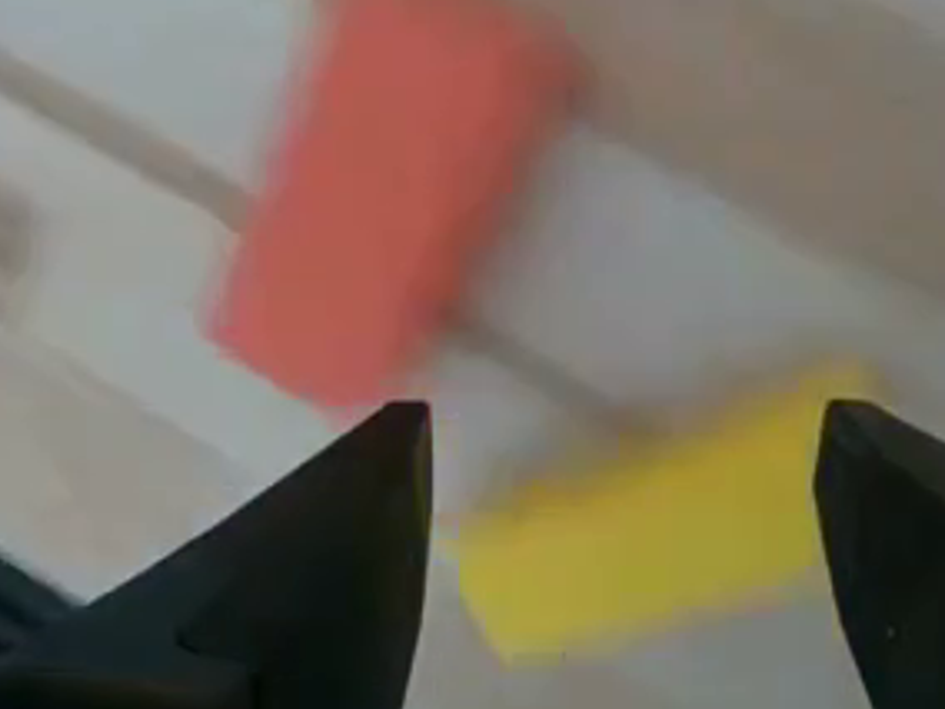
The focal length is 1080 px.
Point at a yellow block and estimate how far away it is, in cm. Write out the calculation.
Location: (663, 537)
Opposite edges: (649, 440), (715, 611)
Size in pixels = sqrt((715 - 649)^2 + (611 - 440)^2) = 183 px
Real size ≈ 3.3 cm
Distance = focal length * real size / size in pixels = 1080 * 3.3 / 183 = 19.5 cm
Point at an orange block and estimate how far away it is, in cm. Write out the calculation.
Location: (427, 98)
Opposite edges: (284, 134), (482, 244)
Size in pixels = sqrt((482 - 284)^2 + (244 - 134)^2) = 227 px
Real size ≈ 3.1 cm
Distance = focal length * real size / size in pixels = 1080 * 3.1 / 227 = 14.7 cm
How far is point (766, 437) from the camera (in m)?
0.169
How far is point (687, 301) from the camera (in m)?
0.174
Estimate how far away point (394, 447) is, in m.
0.092
